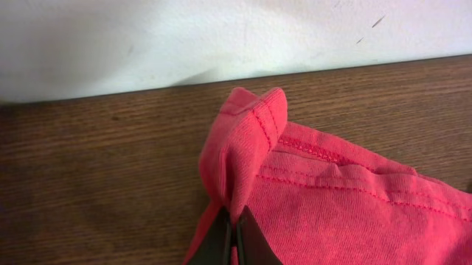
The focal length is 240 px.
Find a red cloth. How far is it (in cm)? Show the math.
Pixel: (346, 207)
Edge pixels: (200, 173), (443, 182)
Size in pixels = √((443 − 200)² + (182 − 173)²) = 243 px
Real size ≈ 12.3 cm
Depth = focal length × real size / size in pixels = 240 × 12.3 / 243 = 12.1 cm
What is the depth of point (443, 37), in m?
0.13
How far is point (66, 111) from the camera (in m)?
0.13
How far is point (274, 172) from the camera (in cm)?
11.9
